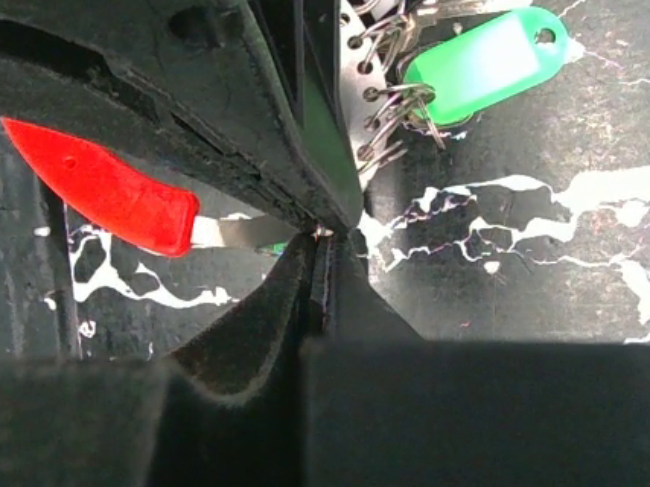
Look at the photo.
**width of the green tag at (501, 57)?**
0.021 metres or so.

**how long the green tag at (501, 57) in real life**
Roughly 0.040 metres at its longest.

